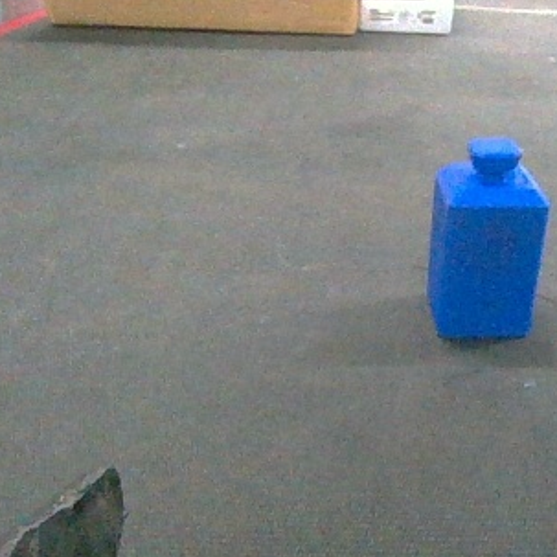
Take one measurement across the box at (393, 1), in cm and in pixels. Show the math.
True size ≈ 13.9 cm
Opposite edges: (361, 1), (453, 1)
Apparent size = 453 - 361 = 92 px
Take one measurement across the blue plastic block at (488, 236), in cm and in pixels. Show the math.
True size ≈ 9.4 cm
Opposite edges: (482, 338), (495, 138)
Apparent size = sqrt((495 - 482)^2 + (338 - 138)^2) = 200 px
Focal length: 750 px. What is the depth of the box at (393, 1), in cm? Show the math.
Distance from the camera = focal length * true size / apparent size = 750 * 13.9 / 92 = 113.3 cm
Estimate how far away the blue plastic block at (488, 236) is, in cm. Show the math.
Distance from the camera = focal length * true size / apparent size = 750 * 9.4 / 200 = 35.2 cm
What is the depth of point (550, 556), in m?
0.253
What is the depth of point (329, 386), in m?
0.329
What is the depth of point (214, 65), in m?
0.893
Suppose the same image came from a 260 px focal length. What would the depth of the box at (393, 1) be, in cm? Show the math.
Distance from the camera = focal length * true size / apparent size = 260 * 13.9 / 92 = 39.3 cm
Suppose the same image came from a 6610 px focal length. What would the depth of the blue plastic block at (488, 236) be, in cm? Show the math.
Distance from the camera = focal length * true size / apparent size = 6610 * 9.4 / 200 = 310.7 cm
